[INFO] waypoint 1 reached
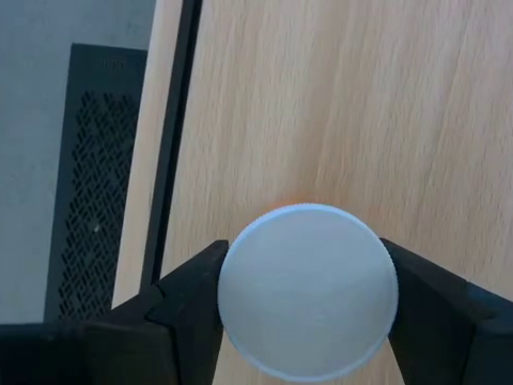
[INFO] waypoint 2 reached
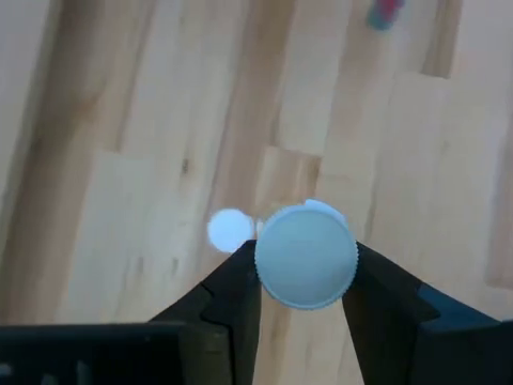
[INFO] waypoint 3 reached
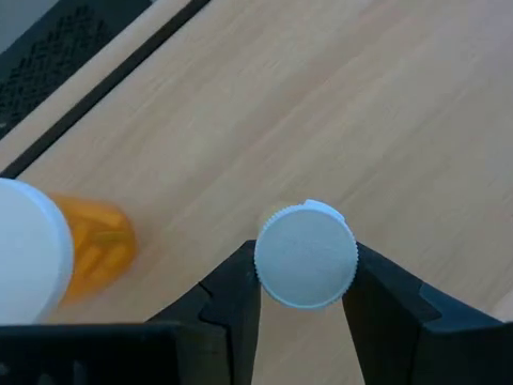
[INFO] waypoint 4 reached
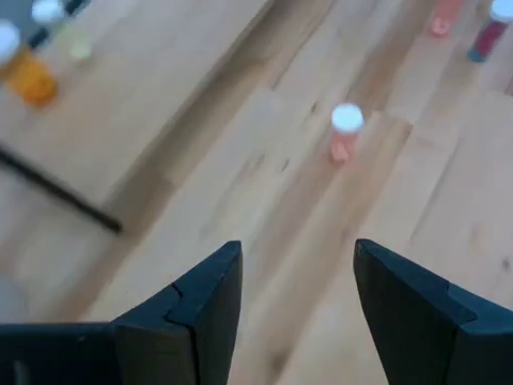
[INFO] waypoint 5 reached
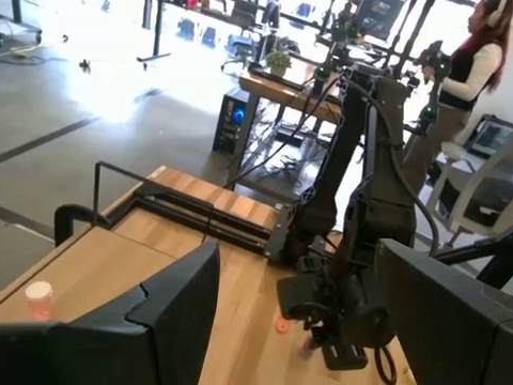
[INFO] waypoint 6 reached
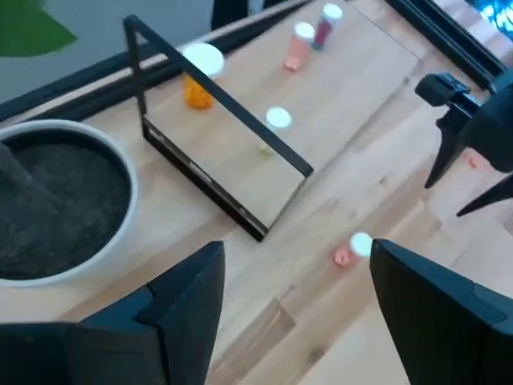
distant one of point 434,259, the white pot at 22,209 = Point 434,259
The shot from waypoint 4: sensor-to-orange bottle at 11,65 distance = 32.4 centimetres
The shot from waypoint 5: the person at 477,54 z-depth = 195.2 centimetres
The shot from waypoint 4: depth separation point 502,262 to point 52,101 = 7.7 centimetres
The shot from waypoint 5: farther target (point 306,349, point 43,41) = Point 43,41
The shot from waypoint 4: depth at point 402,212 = 31.9 centimetres
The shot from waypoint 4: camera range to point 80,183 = 32.1 centimetres
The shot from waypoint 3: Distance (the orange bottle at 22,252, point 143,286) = 7.1 centimetres
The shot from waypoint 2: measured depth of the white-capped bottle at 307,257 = 8.7 centimetres
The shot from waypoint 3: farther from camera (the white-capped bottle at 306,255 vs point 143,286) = Point 143,286
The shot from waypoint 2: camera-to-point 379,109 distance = 26.9 centimetres
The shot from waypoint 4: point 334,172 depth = 34.4 centimetres
